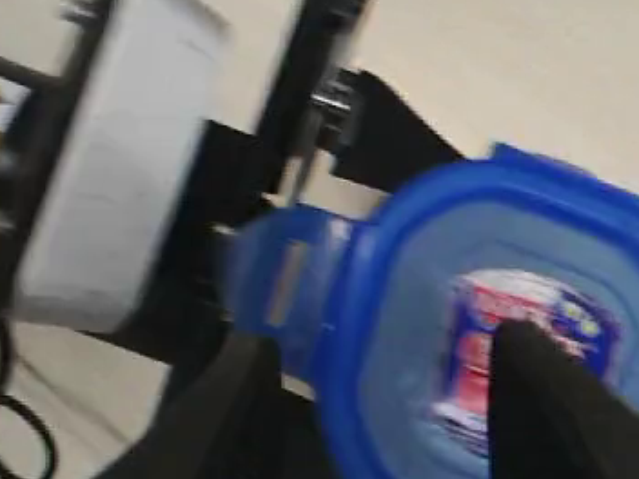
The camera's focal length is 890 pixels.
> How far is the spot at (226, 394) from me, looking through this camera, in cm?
Approximately 9.7 centimetres.
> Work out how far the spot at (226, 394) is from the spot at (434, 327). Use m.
I'd say 0.082 metres.
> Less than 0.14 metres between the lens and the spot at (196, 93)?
no
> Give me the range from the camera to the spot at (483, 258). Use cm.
It's roughly 17.2 centimetres from the lens.
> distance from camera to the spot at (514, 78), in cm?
Approximately 34.8 centimetres.
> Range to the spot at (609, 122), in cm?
Its depth is about 34.3 centimetres.
